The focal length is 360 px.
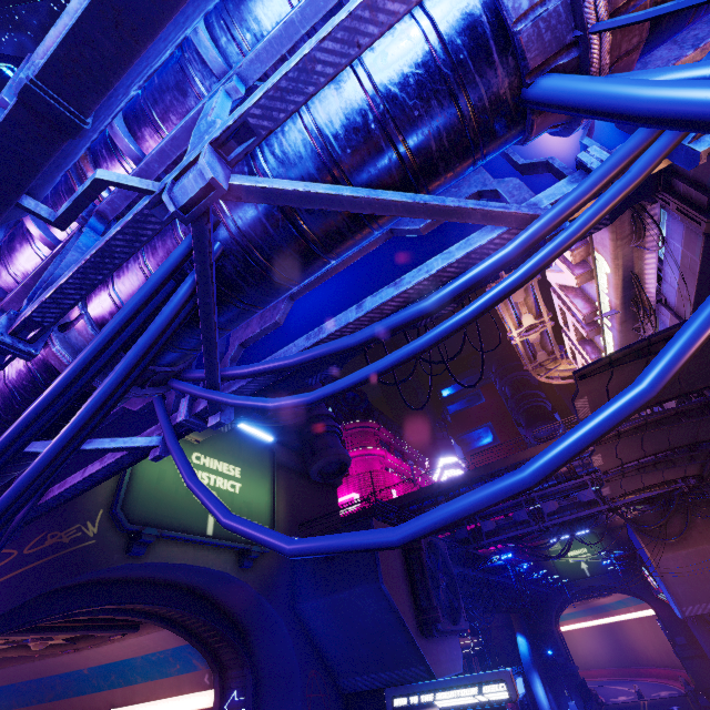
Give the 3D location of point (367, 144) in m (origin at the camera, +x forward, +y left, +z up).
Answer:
(2.62, -0.09, 1.55)

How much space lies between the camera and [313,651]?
16.8 m

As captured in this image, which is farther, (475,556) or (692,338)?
(475,556)

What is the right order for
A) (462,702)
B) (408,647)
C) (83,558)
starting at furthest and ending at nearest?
(408,647)
(462,702)
(83,558)

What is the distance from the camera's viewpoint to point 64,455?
10.0ft

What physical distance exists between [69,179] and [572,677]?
226 ft

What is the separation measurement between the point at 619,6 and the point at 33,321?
4.88 metres

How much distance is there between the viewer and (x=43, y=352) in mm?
3893

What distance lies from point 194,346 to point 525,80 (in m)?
3.74

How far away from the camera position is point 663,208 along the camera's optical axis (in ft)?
30.9

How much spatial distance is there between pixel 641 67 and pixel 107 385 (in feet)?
17.8

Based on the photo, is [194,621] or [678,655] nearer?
[194,621]

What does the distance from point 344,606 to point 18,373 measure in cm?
1687

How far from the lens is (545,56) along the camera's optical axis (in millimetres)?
2279

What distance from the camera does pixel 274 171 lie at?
2.80 m

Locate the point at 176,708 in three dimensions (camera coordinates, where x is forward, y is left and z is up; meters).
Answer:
(18.78, 9.42, -18.69)

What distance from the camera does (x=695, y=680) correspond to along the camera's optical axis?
40969 mm

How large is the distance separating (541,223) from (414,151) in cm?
108

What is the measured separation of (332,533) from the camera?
17.9m

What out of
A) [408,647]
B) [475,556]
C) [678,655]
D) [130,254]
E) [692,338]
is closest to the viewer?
[692,338]

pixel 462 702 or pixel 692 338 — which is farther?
pixel 462 702

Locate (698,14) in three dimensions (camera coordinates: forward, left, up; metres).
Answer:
(2.41, -2.33, 2.30)

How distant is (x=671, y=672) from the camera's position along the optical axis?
173 ft
